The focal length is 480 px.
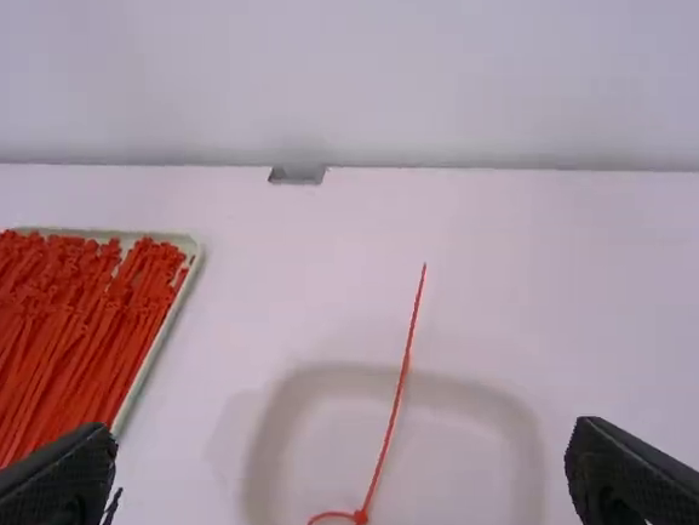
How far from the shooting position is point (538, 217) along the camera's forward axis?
0.462 meters

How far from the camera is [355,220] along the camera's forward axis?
49.1cm

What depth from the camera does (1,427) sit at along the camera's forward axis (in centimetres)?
36.6

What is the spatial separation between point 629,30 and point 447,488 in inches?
15.82

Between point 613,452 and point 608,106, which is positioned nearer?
point 613,452

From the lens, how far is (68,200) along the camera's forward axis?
0.571 meters

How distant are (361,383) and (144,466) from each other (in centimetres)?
17.2

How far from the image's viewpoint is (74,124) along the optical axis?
1.974 ft

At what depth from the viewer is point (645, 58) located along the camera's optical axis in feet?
1.397

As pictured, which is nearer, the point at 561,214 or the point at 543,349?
the point at 543,349

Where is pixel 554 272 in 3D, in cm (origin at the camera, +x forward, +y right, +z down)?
(41.6, 17.8, 0.9)

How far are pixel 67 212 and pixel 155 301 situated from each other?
222 mm

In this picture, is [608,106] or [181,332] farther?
[608,106]

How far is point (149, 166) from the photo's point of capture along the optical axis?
1.969ft

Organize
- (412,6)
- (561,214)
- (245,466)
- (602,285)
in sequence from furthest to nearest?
1. (561,214)
2. (412,6)
3. (602,285)
4. (245,466)

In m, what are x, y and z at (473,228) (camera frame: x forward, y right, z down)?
(0.463, 0.119, -0.033)

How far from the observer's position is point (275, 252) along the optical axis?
47.2 cm

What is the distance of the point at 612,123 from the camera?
0.473 metres

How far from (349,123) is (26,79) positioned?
1.300 feet

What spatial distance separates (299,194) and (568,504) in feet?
1.250

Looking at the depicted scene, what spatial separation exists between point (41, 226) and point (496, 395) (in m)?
0.527

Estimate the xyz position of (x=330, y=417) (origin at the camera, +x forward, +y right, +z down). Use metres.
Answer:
(0.349, -0.014, 0.115)

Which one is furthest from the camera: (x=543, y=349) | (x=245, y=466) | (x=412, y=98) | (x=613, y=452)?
(x=412, y=98)
